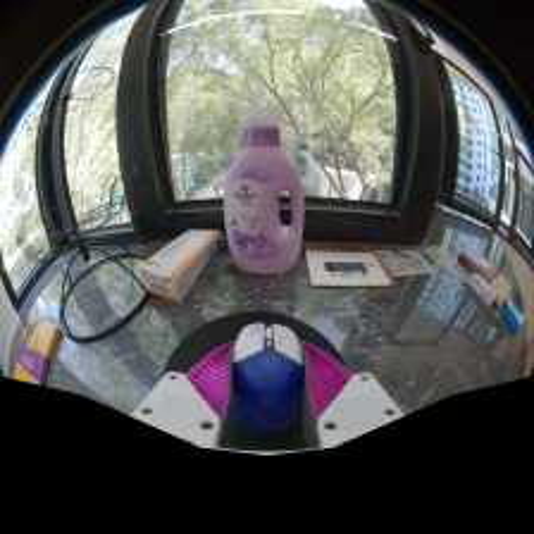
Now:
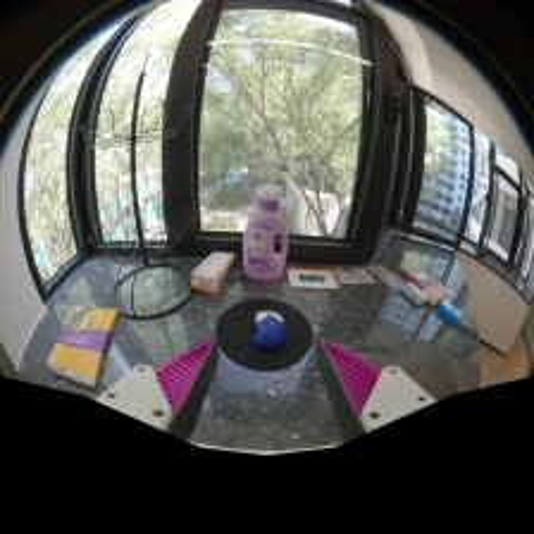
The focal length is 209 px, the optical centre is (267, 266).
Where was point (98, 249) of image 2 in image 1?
[70, 241]
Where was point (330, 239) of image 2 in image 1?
[370, 205]
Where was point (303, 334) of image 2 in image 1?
hidden
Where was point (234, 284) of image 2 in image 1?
[216, 283]
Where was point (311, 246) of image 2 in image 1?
[342, 215]
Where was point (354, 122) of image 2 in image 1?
[379, 52]
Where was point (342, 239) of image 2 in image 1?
[387, 206]
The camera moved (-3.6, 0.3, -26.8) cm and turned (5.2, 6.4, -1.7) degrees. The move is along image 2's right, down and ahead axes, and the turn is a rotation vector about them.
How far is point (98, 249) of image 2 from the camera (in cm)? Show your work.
Same point in image 1: (70, 241)
Lens distortion: too large to triangulate
Estimated depth ≈ 67.6 cm
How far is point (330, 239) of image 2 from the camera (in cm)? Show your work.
Same point in image 1: (370, 205)
Lens distortion: too large to triangulate
Estimated depth ≈ 73.0 cm
